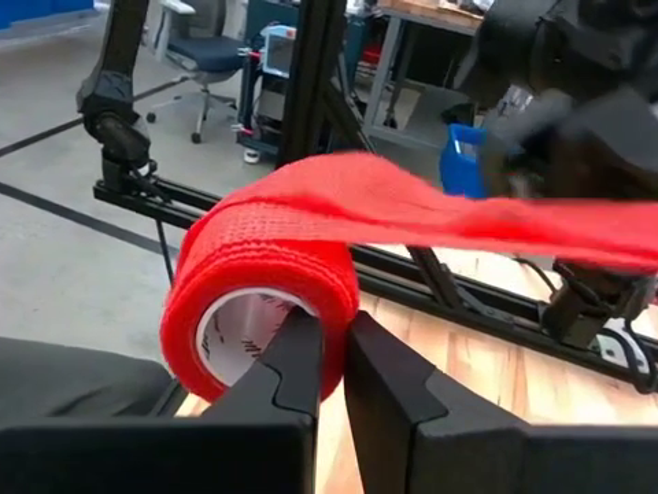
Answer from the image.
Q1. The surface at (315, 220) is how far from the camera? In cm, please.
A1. approximately 10.7 centimeters

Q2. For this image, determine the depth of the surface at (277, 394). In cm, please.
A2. approximately 6.3 centimeters

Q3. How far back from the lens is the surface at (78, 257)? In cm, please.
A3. approximately 165.9 centimeters

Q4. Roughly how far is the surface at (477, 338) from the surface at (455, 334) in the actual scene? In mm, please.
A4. approximately 26 millimeters

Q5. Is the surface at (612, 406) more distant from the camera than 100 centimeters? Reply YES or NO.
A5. NO

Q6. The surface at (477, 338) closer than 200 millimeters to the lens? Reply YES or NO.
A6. NO

